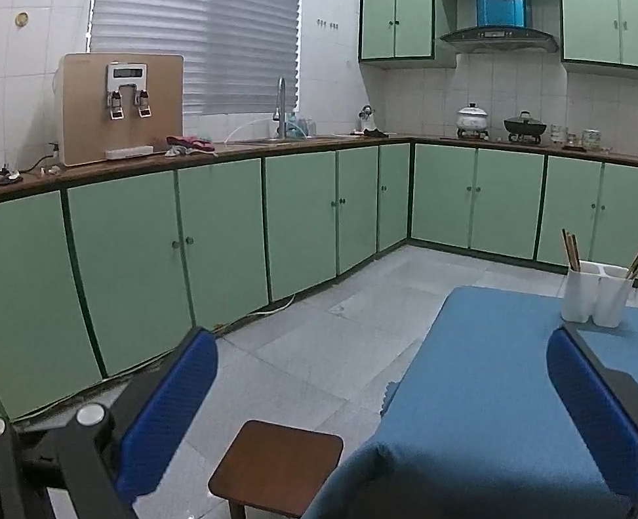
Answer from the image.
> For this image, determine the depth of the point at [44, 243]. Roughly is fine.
The point at [44, 243] sits about 106 cm away.
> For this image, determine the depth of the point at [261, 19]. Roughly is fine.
The point at [261, 19] sits about 211 cm away.
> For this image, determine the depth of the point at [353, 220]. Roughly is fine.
The point at [353, 220] sits about 230 cm away.
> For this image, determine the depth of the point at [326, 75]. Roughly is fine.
The point at [326, 75] sits about 266 cm away.
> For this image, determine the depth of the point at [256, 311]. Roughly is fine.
The point at [256, 311] sits about 197 cm away.
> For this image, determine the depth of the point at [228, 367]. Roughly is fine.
The point at [228, 367] sits about 154 cm away.
